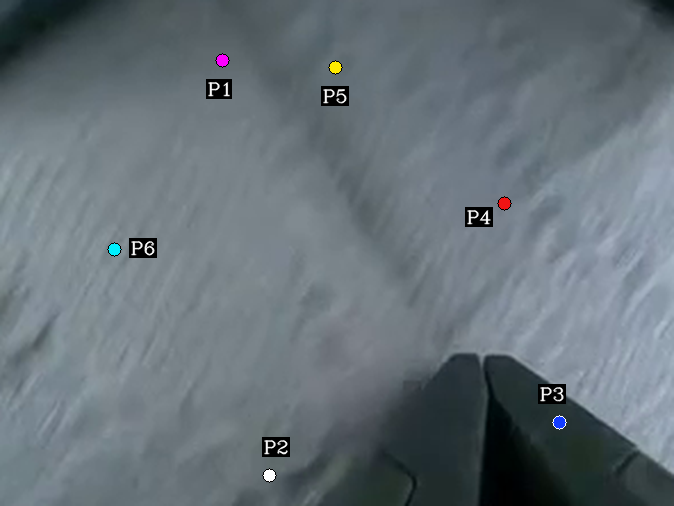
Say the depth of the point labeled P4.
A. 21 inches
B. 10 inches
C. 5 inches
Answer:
C.
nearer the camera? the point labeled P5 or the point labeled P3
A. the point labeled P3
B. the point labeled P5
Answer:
A.
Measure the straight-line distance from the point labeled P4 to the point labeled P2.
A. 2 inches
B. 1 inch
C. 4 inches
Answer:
A.
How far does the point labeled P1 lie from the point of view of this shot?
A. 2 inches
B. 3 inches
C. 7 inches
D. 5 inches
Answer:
D.
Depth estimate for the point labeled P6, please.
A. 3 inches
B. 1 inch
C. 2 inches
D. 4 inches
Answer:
D.
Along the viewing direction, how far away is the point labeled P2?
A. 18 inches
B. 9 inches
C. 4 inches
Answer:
C.
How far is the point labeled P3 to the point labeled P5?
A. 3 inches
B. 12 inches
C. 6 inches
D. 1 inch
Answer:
A.
